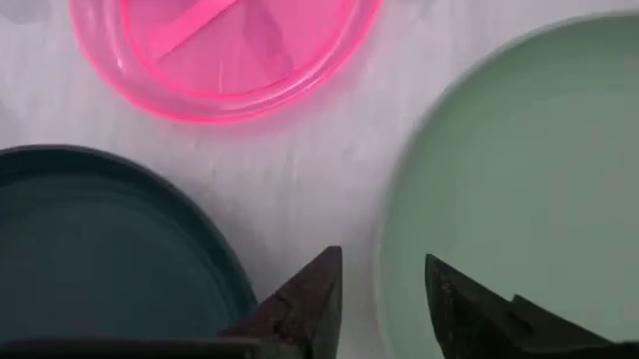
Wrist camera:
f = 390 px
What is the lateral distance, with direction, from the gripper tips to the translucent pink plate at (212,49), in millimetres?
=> 76 millimetres left, approximately.
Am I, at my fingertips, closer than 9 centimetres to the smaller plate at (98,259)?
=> No.
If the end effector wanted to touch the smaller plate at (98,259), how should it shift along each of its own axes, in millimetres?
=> The gripper should go 122 millimetres left, 34 millimetres down and 57 millimetres forward.
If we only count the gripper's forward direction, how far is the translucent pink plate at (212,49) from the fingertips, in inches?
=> That'd be 4.3 inches.
